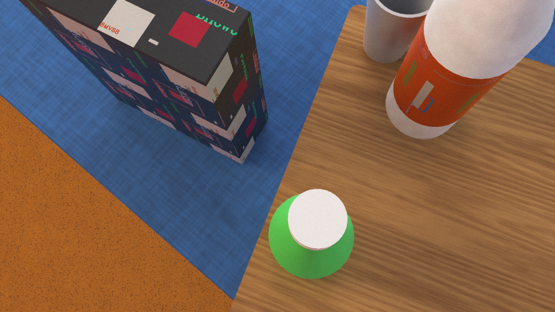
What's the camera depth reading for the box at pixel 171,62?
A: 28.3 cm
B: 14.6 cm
A
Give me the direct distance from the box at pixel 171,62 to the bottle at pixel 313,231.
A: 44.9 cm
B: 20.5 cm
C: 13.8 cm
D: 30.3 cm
C
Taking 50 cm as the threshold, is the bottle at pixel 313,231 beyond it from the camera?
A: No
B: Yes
A
